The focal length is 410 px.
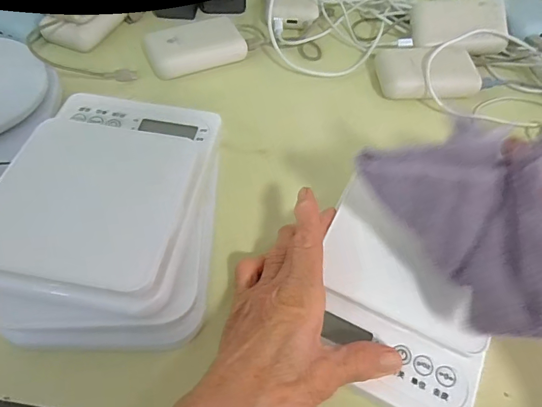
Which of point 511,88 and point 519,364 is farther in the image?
point 511,88

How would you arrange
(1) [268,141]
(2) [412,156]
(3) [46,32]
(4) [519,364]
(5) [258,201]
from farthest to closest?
(3) [46,32], (1) [268,141], (5) [258,201], (4) [519,364], (2) [412,156]

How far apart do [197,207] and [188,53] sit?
21.7 cm

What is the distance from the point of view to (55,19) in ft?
1.474

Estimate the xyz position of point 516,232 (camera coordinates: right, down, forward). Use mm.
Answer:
(135, 16, 224)

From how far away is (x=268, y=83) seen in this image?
44.3 centimetres

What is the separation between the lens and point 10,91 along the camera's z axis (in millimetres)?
393

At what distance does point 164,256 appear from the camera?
26.1cm

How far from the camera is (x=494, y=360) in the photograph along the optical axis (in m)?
0.290

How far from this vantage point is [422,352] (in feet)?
0.894

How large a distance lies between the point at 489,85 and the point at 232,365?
404 millimetres

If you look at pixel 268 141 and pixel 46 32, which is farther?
pixel 46 32

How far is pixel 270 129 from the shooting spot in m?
0.407

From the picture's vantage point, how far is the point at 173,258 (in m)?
0.271

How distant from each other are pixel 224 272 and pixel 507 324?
0.192 meters

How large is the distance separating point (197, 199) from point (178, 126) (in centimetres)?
7.0

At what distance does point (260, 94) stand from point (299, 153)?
8.7 centimetres

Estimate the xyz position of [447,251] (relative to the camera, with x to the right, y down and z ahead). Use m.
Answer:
(0.108, 0.029, 0.250)

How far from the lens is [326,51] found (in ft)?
1.567

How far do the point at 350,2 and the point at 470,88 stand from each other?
0.196 meters

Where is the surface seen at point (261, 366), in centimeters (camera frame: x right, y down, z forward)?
(-0.5, 9.1, 22.9)

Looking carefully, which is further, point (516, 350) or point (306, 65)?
point (306, 65)

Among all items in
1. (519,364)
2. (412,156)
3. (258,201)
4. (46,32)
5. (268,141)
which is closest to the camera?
(412,156)
